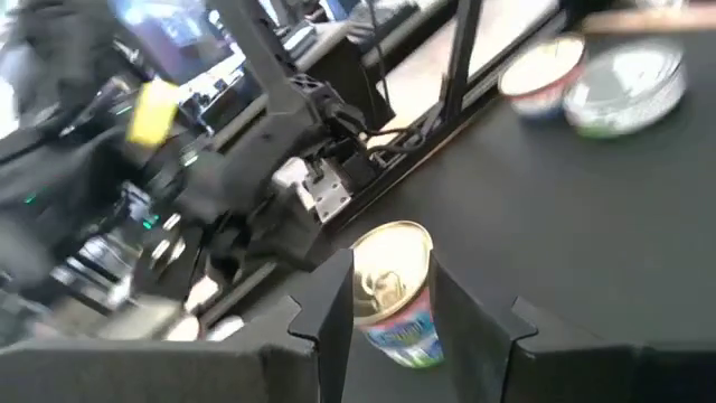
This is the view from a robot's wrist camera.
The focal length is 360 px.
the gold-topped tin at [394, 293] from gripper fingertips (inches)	4.9
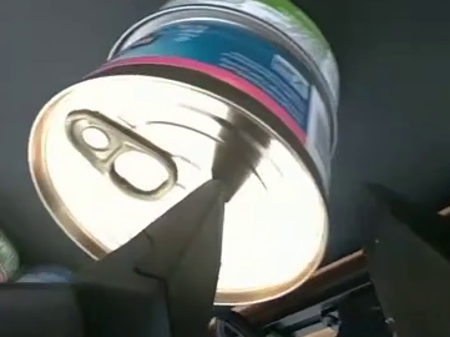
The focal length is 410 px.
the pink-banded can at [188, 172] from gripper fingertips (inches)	1.2
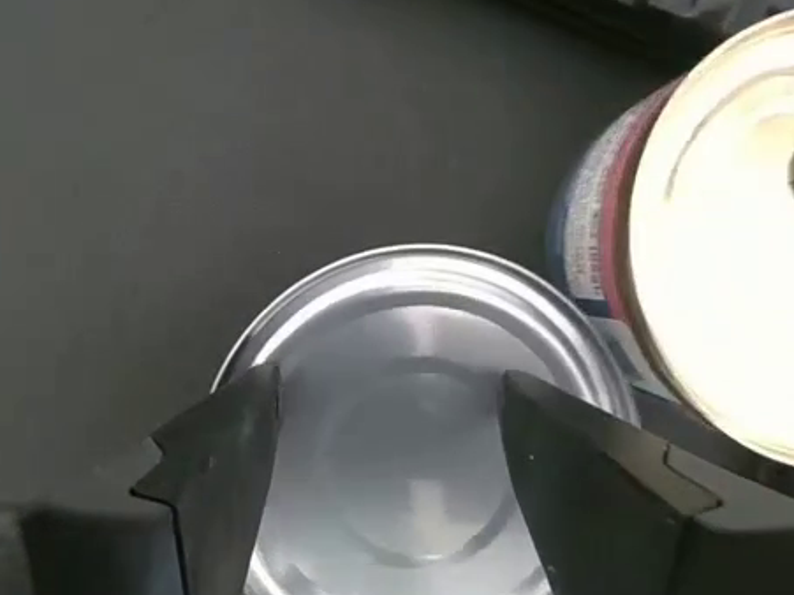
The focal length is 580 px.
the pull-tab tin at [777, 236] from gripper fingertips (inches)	2.7
